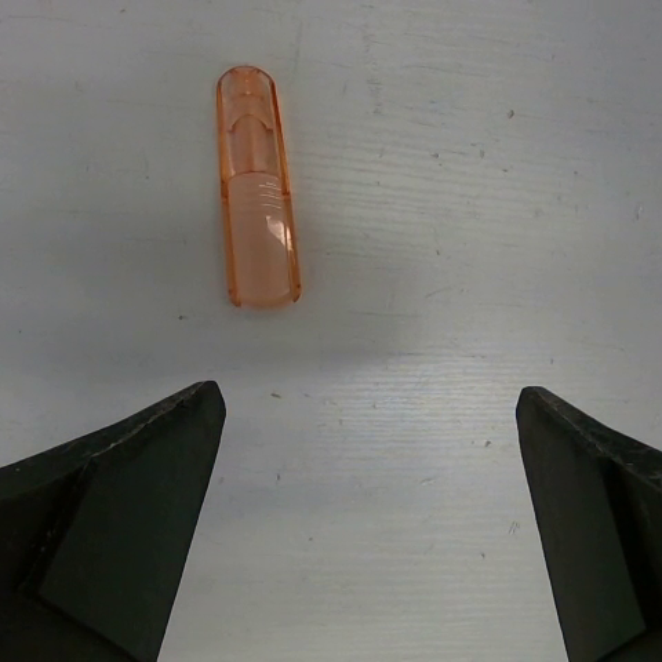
How big is the orange pen along its longest side (centimeters)? Roughly is fine. Spell it out. -> eight centimetres
Would the orange pen make it through a 4 centimetres-wide passage? Yes or no? -> yes
